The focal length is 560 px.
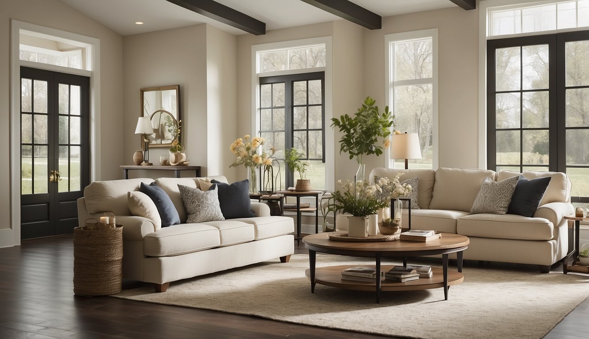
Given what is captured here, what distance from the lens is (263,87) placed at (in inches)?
325

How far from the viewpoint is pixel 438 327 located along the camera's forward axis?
10.8 feet

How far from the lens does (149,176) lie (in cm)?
830

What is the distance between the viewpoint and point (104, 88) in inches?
329

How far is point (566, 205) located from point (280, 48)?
14.3ft

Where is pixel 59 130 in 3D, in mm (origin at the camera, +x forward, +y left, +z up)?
(7859, 3306, 551)

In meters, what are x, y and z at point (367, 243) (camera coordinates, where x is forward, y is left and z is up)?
(4.16, -0.55, -0.55)

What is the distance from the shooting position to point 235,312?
3.66 m

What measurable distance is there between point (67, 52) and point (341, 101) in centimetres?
396

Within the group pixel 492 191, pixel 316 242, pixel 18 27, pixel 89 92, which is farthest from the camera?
pixel 89 92

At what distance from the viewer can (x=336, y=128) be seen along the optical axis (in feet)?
24.7

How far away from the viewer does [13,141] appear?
6.93m

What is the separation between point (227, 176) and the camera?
8234mm

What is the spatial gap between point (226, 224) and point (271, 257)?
2.33 ft

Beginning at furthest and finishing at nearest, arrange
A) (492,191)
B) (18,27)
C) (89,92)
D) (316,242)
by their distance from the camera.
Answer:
(89,92) > (18,27) > (492,191) > (316,242)

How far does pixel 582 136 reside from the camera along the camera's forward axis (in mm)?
6387

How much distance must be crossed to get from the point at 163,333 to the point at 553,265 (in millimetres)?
3993

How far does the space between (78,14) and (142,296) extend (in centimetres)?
521

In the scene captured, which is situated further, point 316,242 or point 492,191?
point 492,191

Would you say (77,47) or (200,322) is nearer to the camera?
(200,322)

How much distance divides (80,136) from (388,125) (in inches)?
176

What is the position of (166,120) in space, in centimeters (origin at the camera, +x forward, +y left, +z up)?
(819, 188, 72)
